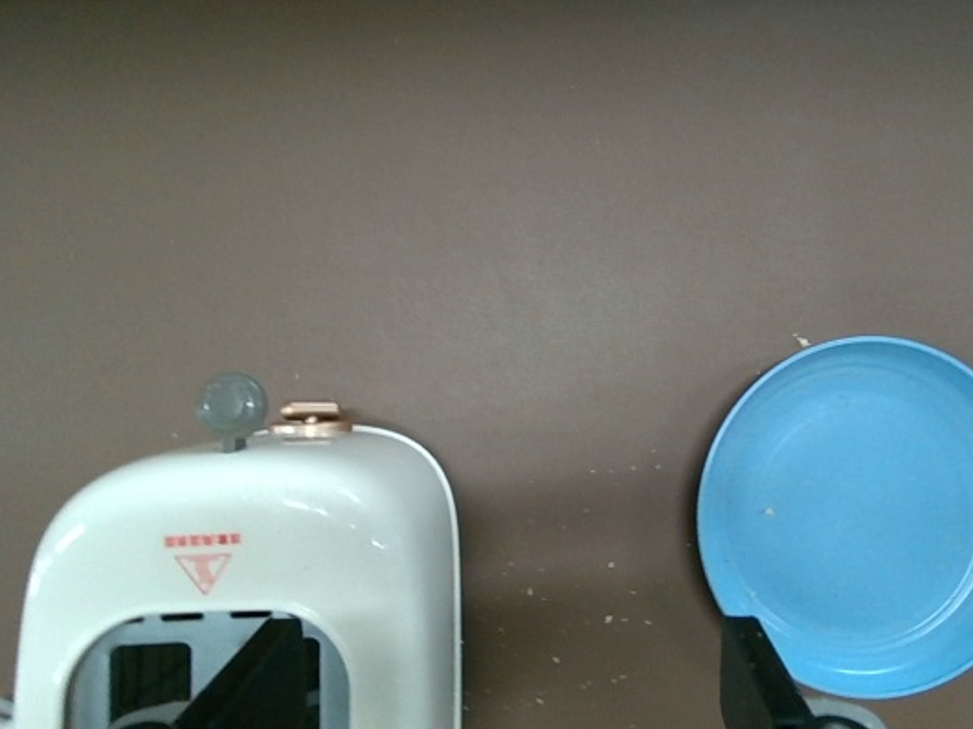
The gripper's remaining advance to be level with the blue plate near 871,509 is 23.8 cm.
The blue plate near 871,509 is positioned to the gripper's right.
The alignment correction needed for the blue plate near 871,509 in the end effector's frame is 18.7 cm right and 4.3 cm down.
